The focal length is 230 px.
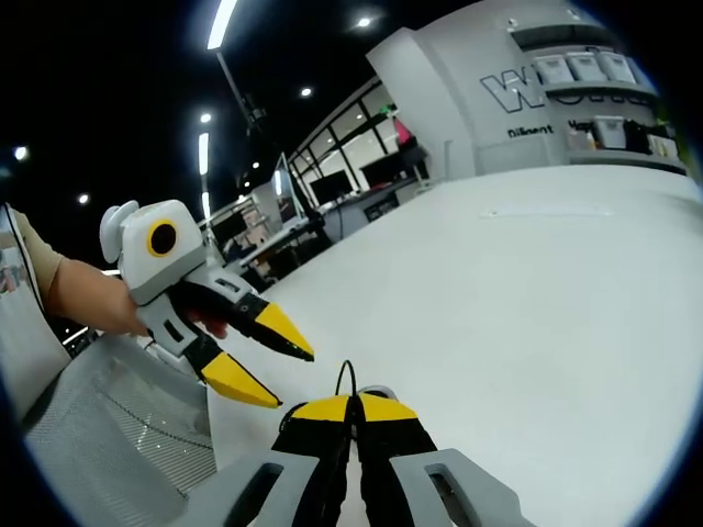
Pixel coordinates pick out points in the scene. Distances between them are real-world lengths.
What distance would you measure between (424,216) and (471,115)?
1851 mm

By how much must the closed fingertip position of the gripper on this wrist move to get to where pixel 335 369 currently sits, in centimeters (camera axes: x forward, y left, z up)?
(9.5, 2.3, -3.0)

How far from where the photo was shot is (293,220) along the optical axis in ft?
2.536

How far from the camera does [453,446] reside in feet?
0.347

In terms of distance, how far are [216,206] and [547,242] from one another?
5329mm

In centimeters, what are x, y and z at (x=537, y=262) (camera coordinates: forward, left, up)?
(21.5, -22.1, 1.8)

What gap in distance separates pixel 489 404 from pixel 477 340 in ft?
0.211

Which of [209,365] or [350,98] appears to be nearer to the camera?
[209,365]

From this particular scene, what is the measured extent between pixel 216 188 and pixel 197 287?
4681 millimetres

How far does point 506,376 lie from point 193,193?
4665 millimetres

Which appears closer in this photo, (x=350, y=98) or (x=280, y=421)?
(x=280, y=421)

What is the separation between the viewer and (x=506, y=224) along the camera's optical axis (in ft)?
1.104

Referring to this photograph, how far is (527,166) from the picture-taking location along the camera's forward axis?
75.5cm

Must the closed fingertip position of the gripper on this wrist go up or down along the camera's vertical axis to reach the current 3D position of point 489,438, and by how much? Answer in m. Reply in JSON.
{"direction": "down", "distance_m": 0.036}

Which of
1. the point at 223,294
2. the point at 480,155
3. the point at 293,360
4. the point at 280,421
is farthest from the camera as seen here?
the point at 480,155

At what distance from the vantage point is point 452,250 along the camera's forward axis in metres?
0.344

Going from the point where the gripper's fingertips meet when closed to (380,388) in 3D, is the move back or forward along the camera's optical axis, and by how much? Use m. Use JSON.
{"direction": "forward", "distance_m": 0.027}

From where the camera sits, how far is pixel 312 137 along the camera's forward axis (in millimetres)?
3698

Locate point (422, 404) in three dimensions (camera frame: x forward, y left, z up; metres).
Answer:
(0.146, -0.049, -0.092)

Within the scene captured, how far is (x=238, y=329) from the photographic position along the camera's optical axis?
0.160 meters

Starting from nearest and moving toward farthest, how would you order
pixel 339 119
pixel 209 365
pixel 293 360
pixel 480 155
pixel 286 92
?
1. pixel 209 365
2. pixel 293 360
3. pixel 480 155
4. pixel 286 92
5. pixel 339 119

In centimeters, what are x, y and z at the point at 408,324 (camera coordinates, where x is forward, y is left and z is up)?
(23.7, -5.7, -4.9)

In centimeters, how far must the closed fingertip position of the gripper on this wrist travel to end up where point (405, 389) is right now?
6.0

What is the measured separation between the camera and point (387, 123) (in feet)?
9.088

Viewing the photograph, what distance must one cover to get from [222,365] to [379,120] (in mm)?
3603

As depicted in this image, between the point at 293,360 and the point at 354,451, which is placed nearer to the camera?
the point at 354,451

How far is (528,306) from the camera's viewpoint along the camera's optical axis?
17.2cm
